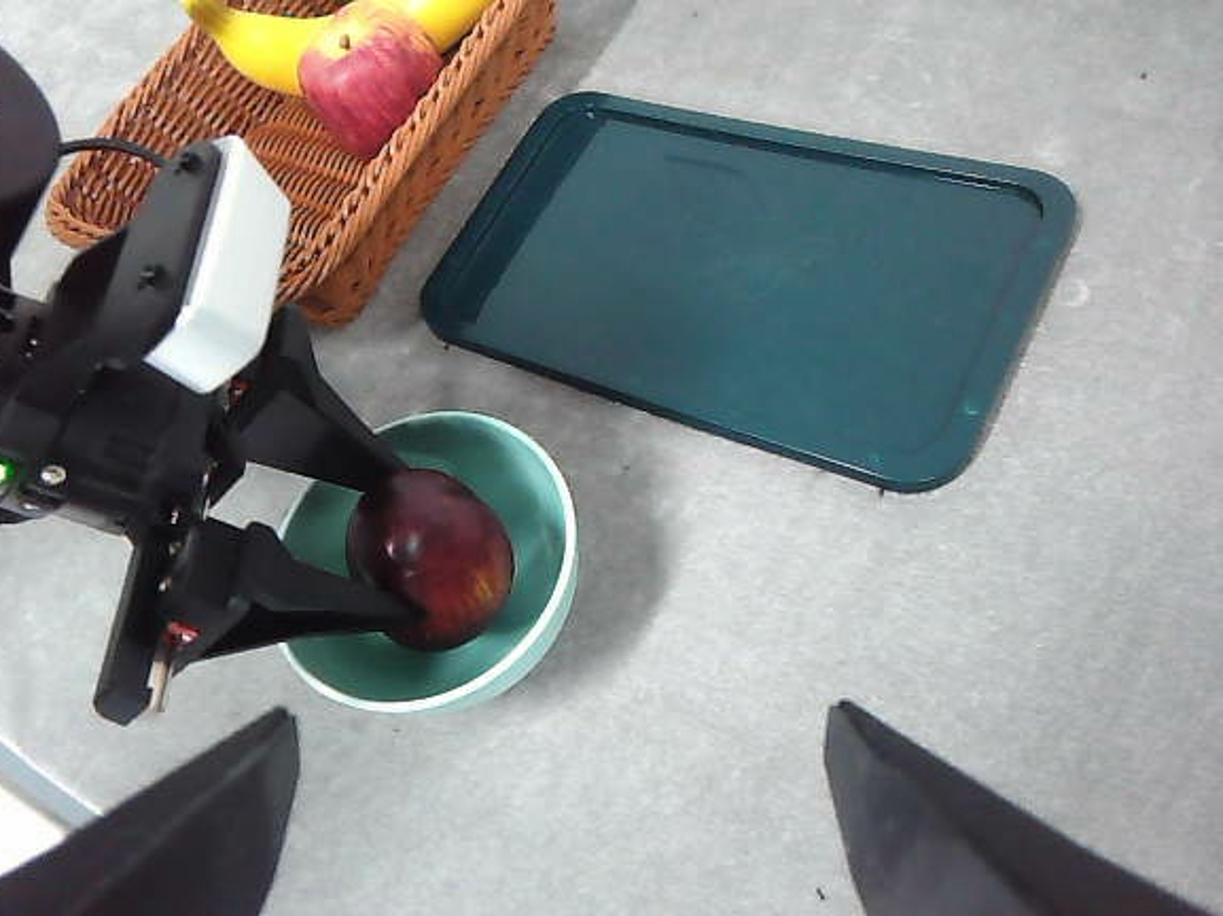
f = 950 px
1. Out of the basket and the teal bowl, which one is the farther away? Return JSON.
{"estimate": "basket"}
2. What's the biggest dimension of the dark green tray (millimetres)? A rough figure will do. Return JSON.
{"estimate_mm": 267}
